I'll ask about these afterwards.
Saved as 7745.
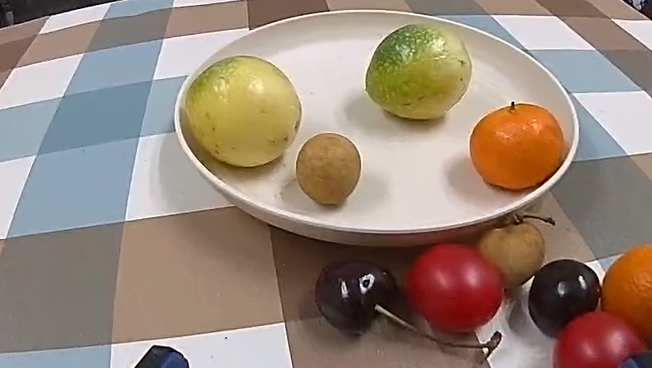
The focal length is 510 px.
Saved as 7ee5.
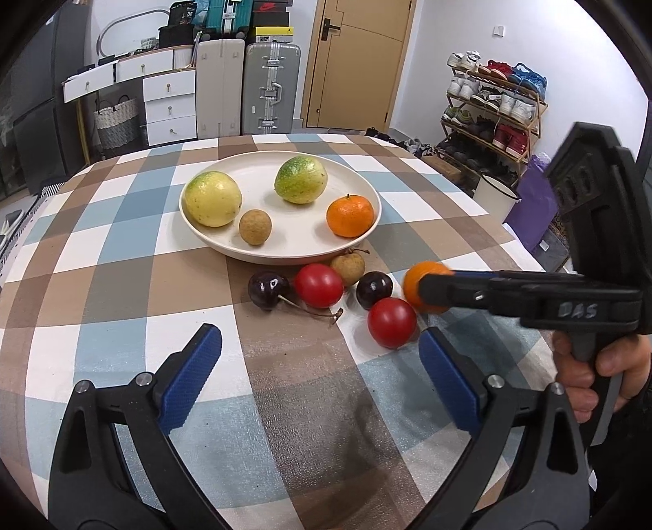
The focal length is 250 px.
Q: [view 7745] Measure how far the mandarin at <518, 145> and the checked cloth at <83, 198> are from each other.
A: about 7.9 in
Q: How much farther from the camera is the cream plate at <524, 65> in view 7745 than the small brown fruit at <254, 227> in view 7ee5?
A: 3.8 in
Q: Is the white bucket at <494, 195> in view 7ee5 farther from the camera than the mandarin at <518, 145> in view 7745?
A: yes
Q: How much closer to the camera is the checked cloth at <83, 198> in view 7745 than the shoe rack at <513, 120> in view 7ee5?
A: 27.5 in
